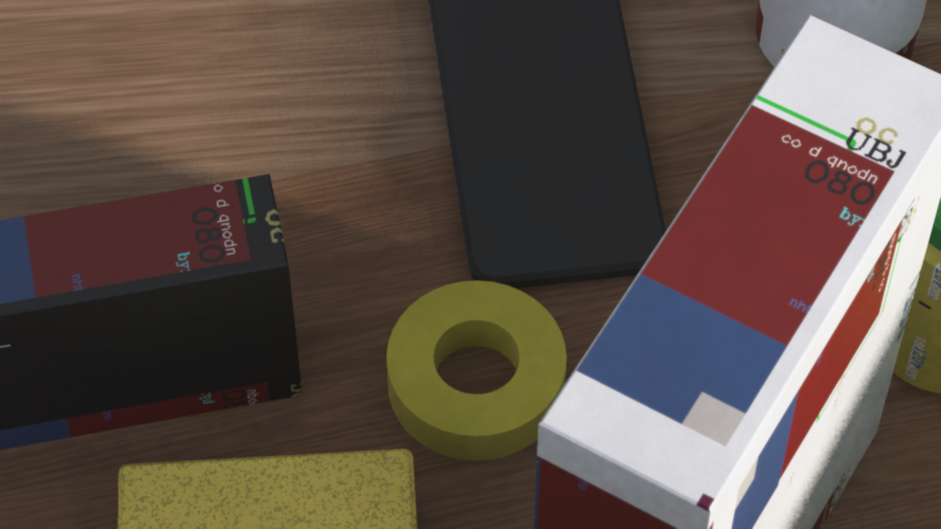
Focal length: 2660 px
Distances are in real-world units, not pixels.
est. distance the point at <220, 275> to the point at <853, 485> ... 248 millimeters.
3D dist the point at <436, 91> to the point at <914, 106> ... 312 millimeters.
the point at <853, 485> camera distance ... 981 millimeters.
